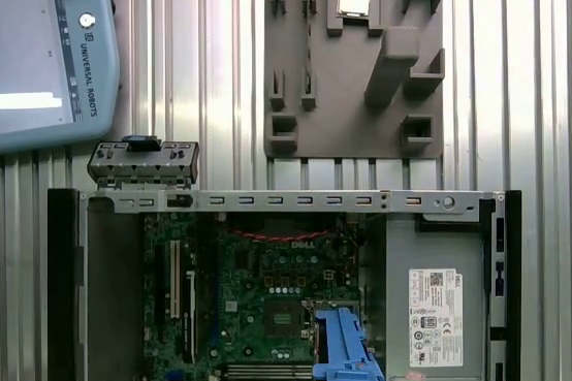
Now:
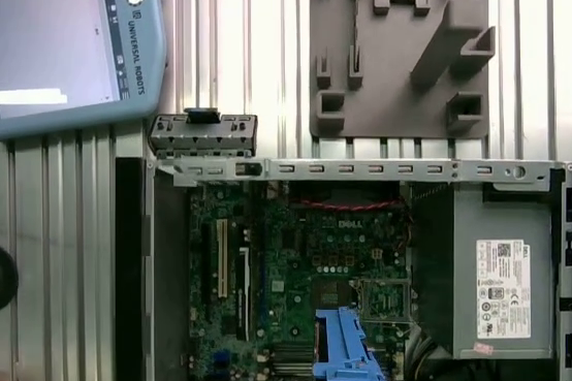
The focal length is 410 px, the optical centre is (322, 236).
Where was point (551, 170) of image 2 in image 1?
[481, 201]
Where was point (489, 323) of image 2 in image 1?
[422, 352]
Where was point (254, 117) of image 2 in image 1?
[195, 144]
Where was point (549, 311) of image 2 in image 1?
[482, 340]
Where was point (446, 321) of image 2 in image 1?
[382, 348]
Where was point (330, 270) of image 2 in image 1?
[283, 290]
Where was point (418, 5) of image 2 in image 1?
[371, 27]
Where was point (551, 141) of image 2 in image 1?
[506, 161]
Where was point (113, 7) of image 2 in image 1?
[65, 30]
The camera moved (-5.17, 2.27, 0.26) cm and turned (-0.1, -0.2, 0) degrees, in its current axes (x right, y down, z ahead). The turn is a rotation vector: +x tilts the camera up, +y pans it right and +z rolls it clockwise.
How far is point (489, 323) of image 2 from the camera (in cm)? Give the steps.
In image 1: (422, 352)
Lens distortion: small
Corrected for the turn = (422, 352) rotated by (0.1, 0.2, 0) degrees = (423, 351)
Shift in x = 423 - 489 = -66 px
Pixels from centre = 423 - 322 = 101 px
Depth = (focal length × move right - pixels from centre × move ahead) / shift = (410 × (-5.17) - 101 × 0.26) / (-66) = (-2119.7 - 26.26) / (-66) = -2145.96 / (-66) = 32.5 cm
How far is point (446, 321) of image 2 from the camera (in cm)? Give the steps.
In image 1: (382, 348)
Lens distortion: small
Corrected for the turn = (382, 348) rotated by (0.1, 0.2, 0) degrees = (383, 347)
Shift in x = 383 - 446 = -63 px
Pixels from centre = 383 - 322 = 61 px
Depth = (focal length × move right - pixels from centre × move ahead) / shift = (410 × (-5.17) - 61 × 0.26) / (-63) = (-2119.7 - 15.86) / (-63) = -2135.56 / (-63) = 33.9 cm
